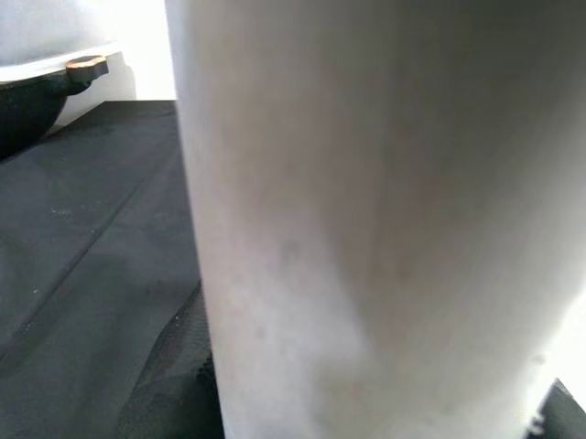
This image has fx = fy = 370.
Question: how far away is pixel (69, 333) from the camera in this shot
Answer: 19.8 centimeters

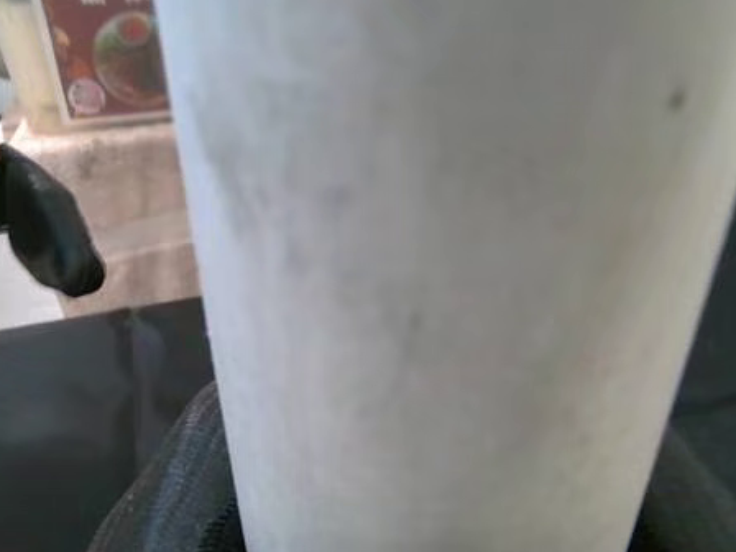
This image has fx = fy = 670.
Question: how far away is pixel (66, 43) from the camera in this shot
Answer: 62.0 centimeters

